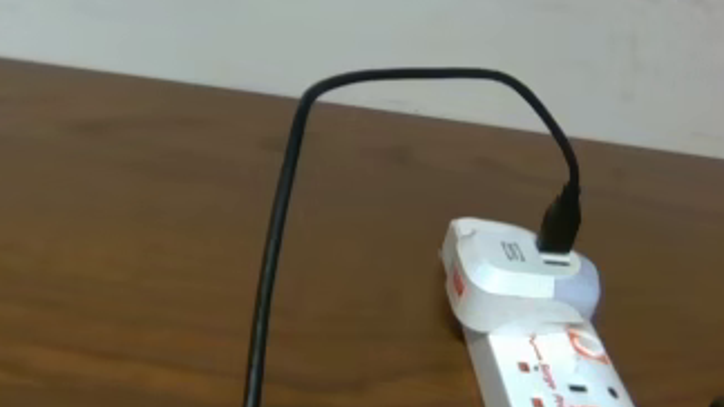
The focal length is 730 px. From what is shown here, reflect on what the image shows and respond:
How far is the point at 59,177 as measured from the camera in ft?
1.432

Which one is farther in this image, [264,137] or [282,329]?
[264,137]

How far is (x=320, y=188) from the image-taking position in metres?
0.479

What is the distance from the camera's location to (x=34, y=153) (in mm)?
458

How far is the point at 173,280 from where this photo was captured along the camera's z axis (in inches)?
14.58

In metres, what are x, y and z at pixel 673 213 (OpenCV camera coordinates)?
(0.237, 0.008, 0.570)

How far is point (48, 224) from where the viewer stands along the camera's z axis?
39.3cm

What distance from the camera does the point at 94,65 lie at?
0.588 meters

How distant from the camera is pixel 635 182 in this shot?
1.988 feet

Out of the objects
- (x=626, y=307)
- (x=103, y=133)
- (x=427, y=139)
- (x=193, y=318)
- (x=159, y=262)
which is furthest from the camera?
(x=427, y=139)

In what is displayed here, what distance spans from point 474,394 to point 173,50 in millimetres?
385

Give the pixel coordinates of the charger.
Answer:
[264,303]

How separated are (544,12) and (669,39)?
0.111m

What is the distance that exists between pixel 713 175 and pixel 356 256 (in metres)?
0.385

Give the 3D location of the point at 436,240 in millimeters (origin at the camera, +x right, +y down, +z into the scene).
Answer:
(45, 23, 449)

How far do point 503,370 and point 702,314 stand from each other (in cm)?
18.9

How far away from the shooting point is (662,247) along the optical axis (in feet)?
1.713

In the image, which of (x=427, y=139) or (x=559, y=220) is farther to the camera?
(x=427, y=139)
